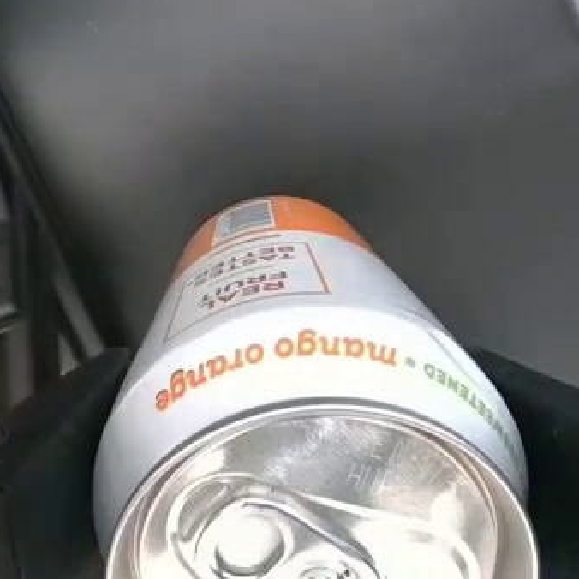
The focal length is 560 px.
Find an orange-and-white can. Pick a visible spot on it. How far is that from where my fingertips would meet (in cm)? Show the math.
Where the fingertips would meet: pixel (292, 375), depth ≈ 11.0 cm
Orange-and-white can: pixel (310, 459), depth ≈ 7.0 cm
Forward = object depth - fingertip depth = 7.0 - 11.0 = -4.0 cm
Right of the fingertips ≈ -0.1 cm
Down from the fingertips ≈ 0.4 cm
Distance = √(forward² + right² + down²) = √((-4.0)² + (-0.1)² + 0.4²) = 4.0 cm
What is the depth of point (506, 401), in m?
0.087
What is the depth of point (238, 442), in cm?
6.9
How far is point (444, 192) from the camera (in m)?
0.221
